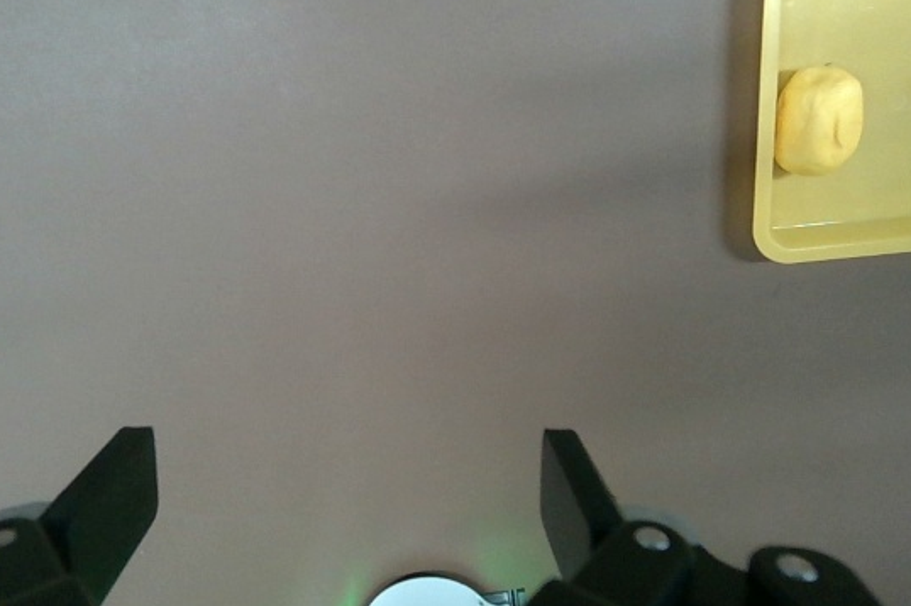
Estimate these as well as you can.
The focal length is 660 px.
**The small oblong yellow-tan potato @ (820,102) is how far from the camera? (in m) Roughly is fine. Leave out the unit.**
0.53

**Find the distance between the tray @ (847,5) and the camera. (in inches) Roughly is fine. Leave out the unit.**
22

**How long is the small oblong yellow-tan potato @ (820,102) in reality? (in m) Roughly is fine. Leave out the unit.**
0.09

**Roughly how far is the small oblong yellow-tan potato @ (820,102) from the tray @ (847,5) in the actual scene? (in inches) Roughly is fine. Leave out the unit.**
4

